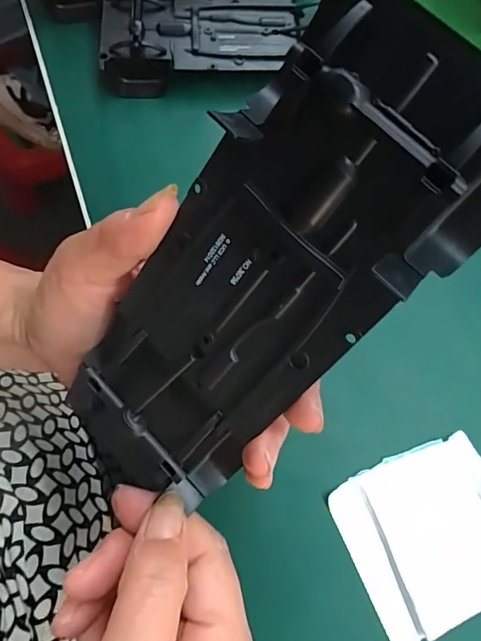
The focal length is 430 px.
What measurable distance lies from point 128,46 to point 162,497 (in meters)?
0.256

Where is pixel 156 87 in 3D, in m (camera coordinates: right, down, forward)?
(-0.056, -0.158, 0.278)

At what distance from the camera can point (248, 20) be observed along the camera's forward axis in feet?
0.905

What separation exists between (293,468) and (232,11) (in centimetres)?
29.1

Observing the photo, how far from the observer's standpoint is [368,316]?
4.54 inches

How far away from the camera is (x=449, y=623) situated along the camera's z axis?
19.8 centimetres

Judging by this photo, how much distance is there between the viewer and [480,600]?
202mm

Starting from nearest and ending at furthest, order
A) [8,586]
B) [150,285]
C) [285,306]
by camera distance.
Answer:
[285,306] < [150,285] < [8,586]

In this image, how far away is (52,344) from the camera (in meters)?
0.194

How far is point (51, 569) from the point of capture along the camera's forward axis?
0.259 metres

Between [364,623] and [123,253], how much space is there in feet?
0.628

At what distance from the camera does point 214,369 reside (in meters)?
0.148

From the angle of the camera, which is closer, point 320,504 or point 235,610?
point 235,610

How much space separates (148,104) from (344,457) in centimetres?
25.0

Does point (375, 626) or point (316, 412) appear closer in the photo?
point (316, 412)

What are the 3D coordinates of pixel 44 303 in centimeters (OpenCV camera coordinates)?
(-7.8, -0.8, 18.0)

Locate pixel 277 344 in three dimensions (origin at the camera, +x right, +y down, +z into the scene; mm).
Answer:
(12, 7, 132)

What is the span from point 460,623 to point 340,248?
19.0cm

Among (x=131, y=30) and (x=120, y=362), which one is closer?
(x=120, y=362)

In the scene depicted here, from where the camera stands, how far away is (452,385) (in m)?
0.215

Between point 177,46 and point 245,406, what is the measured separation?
24.1 cm

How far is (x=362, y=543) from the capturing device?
209mm

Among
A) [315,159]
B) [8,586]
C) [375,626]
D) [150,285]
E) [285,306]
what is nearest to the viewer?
[315,159]
